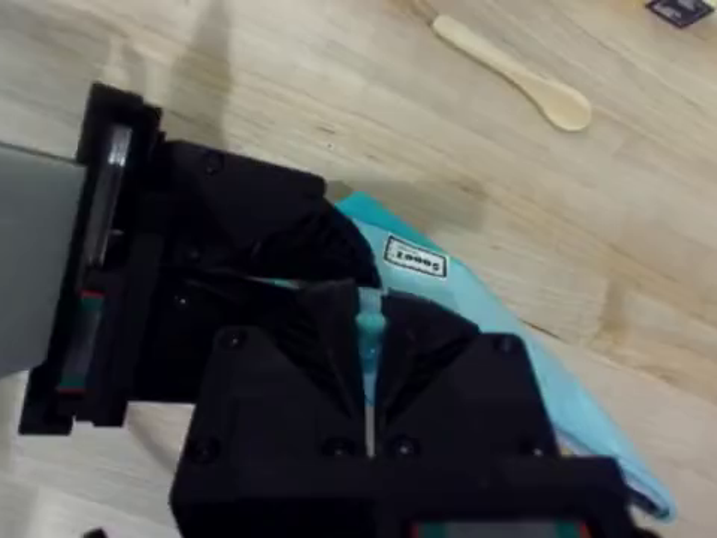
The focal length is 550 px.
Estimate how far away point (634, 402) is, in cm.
34.5
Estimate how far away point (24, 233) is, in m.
0.12
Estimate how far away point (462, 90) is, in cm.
32.2
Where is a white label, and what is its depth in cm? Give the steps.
Position in the image: (410, 256)
Edge pixels: (386, 247), (447, 270)
Span in the image = sqrt((447 - 386)^2 + (270 - 247)^2) = 65 px
True span ≈ 2.9 cm
Depth = focal length * true span / span in the image = 550 * 2.9 / 65 = 24.5 cm
